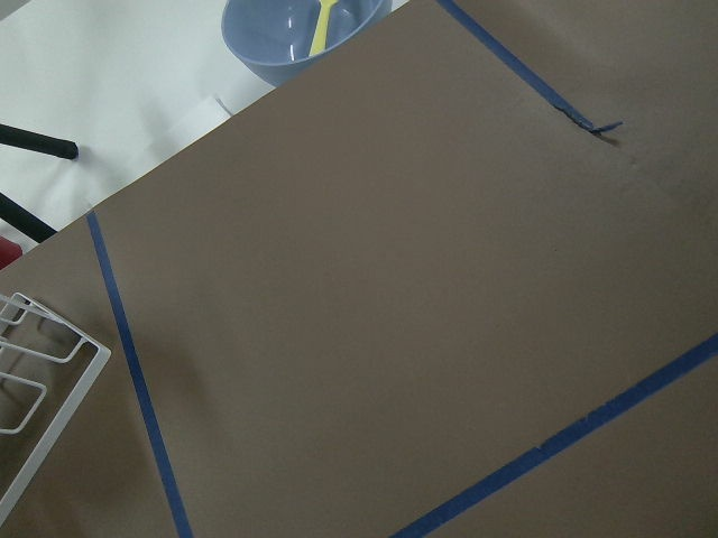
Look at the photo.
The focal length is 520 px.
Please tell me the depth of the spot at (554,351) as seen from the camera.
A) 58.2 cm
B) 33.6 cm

B)

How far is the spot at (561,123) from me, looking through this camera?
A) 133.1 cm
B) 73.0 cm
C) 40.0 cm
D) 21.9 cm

C)

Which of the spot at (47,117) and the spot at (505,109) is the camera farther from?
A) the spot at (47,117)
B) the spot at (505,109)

A)

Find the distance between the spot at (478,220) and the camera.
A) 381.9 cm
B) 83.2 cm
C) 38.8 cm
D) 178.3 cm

C)

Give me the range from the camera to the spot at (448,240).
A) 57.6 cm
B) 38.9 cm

B)

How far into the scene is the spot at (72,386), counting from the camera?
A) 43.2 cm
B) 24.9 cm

A)

